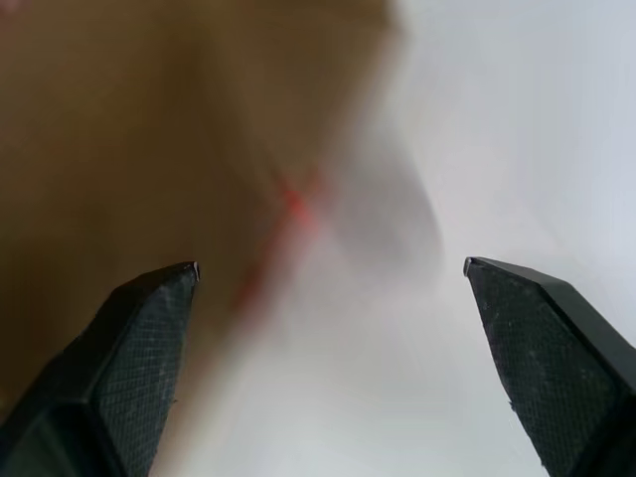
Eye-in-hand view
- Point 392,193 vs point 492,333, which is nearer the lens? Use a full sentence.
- From the camera's viewpoint, the closer of point 392,193 and point 492,333 is point 492,333.
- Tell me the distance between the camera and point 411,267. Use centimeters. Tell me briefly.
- The distance from the camera to point 411,267 is 11.7 cm.
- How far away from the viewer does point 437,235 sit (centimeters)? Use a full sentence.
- The distance between the camera and point 437,235 comes out to 11.9 cm.
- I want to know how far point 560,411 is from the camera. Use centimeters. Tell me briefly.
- Point 560,411 has a depth from the camera of 6.7 cm.
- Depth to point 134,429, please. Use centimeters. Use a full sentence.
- Relative to the camera, point 134,429 sits at a depth of 6.5 cm.
